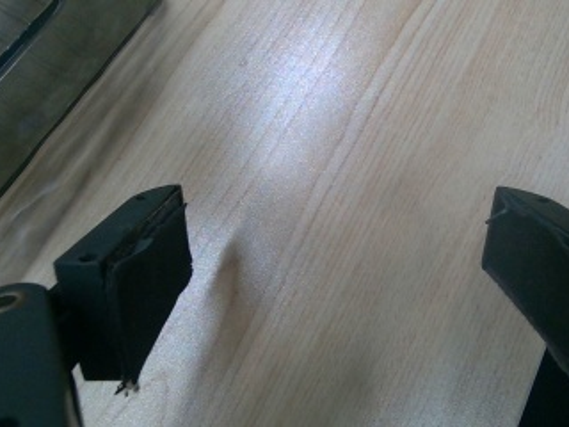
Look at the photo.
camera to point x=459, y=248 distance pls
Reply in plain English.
The estimated depth of point x=459, y=248 from the camera is 13 centimetres.
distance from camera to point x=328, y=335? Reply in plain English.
The scene depth at point x=328, y=335 is 12 centimetres.
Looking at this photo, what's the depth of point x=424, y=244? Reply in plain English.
Point x=424, y=244 has a depth from the camera of 13 centimetres.
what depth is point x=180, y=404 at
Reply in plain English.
The z-distance from the camera to point x=180, y=404 is 12 centimetres.
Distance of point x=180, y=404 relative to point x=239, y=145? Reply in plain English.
The vector from point x=239, y=145 to point x=180, y=404 has a length of 9 centimetres.
